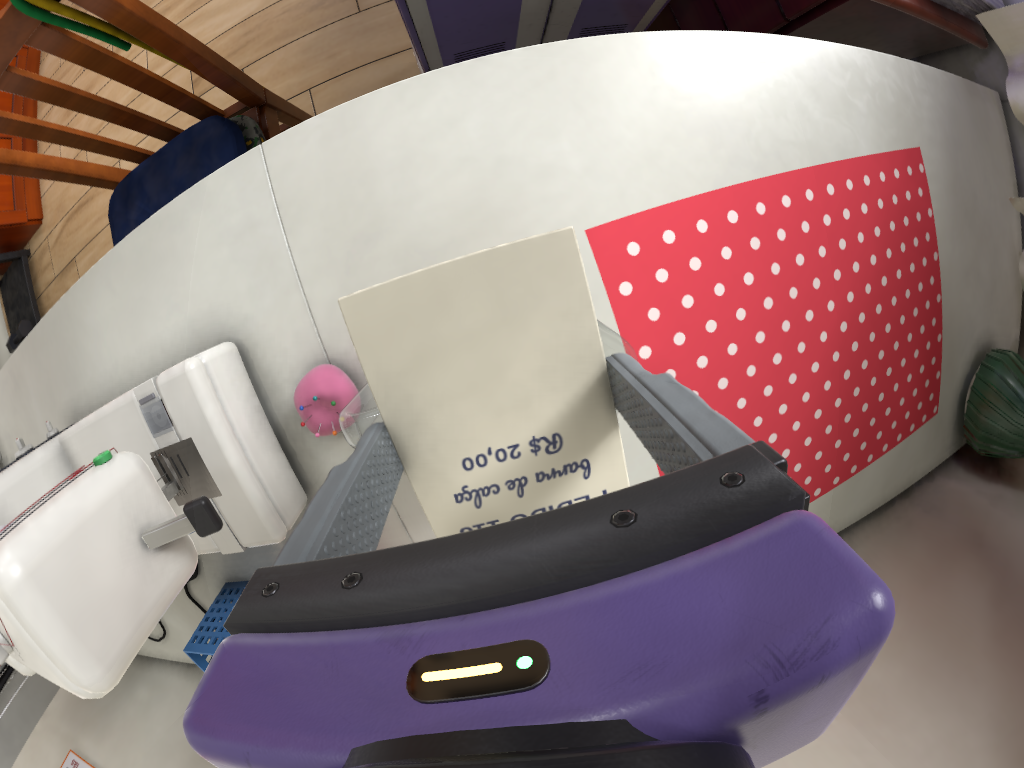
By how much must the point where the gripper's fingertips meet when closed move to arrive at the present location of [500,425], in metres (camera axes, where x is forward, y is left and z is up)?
(-0.006, 0.000, -0.005)

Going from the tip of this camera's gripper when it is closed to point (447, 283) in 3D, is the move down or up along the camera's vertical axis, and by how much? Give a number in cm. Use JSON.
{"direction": "up", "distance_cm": 5.3}

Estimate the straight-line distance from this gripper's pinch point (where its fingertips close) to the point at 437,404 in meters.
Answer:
0.029

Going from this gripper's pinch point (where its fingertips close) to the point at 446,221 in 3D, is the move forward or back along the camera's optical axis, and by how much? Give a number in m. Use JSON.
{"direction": "forward", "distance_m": 0.129}

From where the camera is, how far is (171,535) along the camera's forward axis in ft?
0.602

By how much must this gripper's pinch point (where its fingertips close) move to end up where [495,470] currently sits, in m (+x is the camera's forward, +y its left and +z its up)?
(0.002, 0.002, -0.026)

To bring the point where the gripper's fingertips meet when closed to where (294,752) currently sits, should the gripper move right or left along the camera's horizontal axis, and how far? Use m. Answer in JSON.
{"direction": "left", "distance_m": 0.023}

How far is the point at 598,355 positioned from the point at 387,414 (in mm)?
94

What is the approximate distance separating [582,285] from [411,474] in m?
0.113

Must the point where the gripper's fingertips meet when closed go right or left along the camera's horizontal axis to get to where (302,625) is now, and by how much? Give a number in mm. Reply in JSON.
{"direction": "left", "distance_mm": 32}

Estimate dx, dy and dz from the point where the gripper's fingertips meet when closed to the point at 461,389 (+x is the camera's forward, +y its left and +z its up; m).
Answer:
(-0.012, 0.016, 0.011)

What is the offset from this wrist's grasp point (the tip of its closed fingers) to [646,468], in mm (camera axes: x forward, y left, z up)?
(210, -139, -71)

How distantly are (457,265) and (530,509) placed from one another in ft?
0.385

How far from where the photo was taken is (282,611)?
6.2 cm

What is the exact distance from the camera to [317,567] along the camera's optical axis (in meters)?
0.073

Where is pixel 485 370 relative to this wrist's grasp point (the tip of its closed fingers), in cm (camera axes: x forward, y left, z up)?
(-1.4, 0.6, 1.9)

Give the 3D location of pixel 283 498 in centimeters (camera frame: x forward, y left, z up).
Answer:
(33.4, 21.0, -10.5)

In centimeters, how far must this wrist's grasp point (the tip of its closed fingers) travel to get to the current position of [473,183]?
21.2

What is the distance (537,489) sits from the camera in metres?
0.191

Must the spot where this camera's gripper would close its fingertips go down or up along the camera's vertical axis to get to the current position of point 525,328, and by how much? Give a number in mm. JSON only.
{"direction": "up", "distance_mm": 35}
